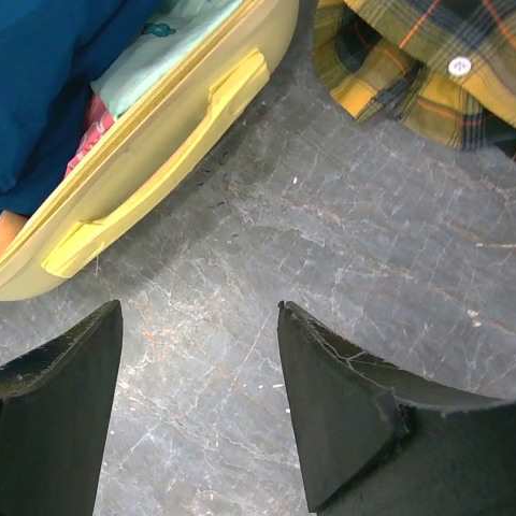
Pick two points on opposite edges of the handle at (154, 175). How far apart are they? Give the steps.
True size ≈ 21.3 cm
Opposite edges: (55, 276), (266, 63)
Size in the image = sqrt((266 - 55)^2 + (276 - 63)^2) = 300 px
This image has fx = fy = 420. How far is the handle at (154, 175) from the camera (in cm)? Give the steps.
Distance from the camera = focal length * true size / size in the image = 420 * 21.3 / 300 = 29.8 cm
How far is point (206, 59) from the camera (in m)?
0.264
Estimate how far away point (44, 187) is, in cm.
31.8
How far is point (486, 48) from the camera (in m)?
0.247
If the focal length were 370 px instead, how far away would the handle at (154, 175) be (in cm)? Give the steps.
Distance from the camera = focal length * true size / size in the image = 370 * 21.3 / 300 = 26.3 cm
